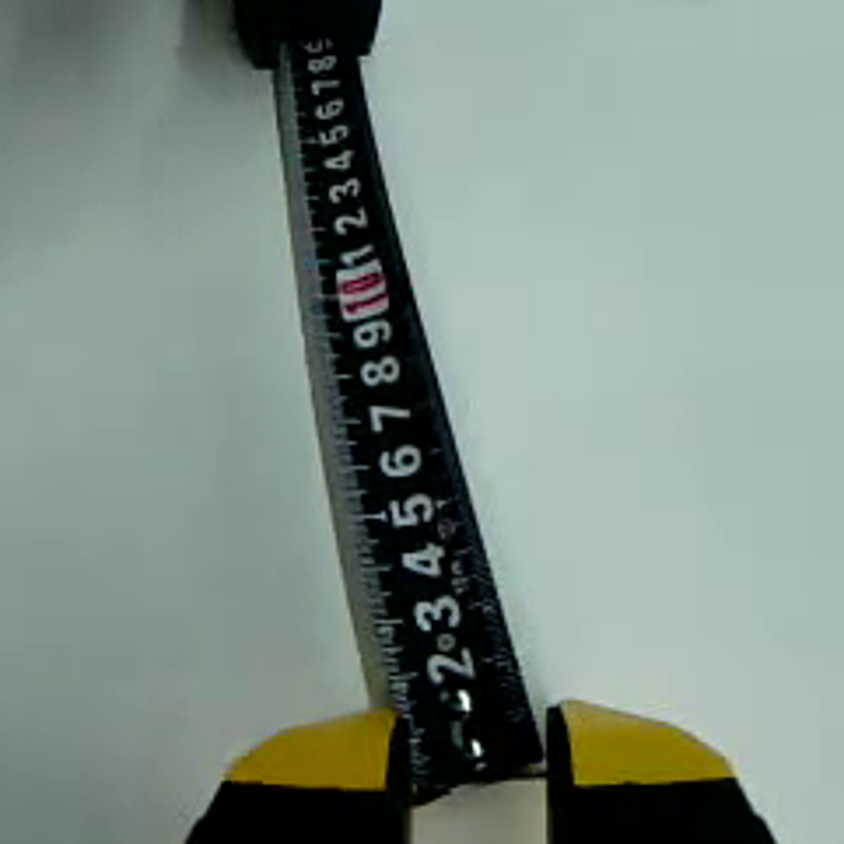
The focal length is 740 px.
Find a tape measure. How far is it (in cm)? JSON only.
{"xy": [422, 590], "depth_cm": 12.4}
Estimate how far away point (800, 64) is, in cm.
22.6
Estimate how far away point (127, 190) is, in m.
0.177
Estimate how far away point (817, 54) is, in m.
0.230
